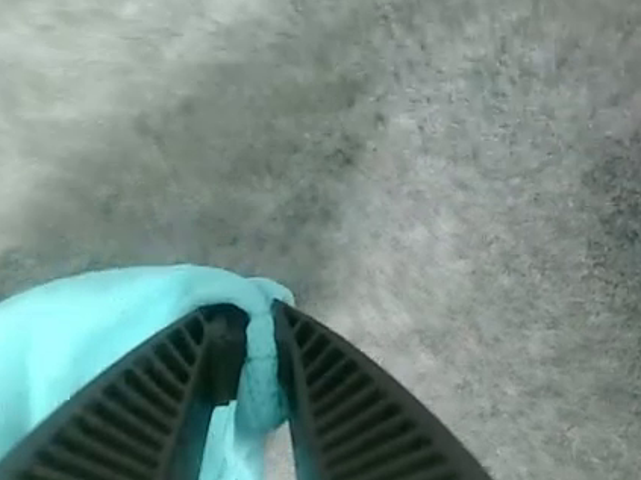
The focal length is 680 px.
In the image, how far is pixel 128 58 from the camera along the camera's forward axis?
0.24 metres

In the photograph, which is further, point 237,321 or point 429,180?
point 429,180

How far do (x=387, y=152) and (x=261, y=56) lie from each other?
0.06 meters

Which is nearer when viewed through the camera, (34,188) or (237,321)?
(237,321)

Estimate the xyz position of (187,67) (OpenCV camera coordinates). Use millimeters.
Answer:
(-47, -61, 238)

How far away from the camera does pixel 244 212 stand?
0.804ft

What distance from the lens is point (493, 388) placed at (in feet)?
0.81

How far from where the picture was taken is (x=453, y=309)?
0.24 meters

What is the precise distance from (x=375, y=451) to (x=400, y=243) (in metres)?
0.15

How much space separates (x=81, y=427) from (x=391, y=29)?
17.3 cm

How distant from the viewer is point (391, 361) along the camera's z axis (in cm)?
24.8

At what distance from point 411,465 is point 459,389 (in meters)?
0.16

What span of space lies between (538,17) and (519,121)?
0.112 ft

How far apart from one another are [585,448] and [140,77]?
0.670 feet

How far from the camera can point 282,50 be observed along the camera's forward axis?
23.3 cm

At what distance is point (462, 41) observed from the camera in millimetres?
226

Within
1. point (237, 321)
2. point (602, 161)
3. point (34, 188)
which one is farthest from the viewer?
point (34, 188)

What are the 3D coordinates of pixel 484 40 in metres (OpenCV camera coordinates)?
(0.054, -0.066, 0.225)

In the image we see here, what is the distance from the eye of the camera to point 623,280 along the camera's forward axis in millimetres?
234

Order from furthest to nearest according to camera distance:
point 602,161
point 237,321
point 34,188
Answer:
point 34,188
point 602,161
point 237,321

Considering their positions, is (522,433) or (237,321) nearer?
(237,321)

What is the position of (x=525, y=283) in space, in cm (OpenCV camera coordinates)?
(7.0, 1.5, 23.8)

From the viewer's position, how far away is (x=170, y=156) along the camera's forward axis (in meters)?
0.24
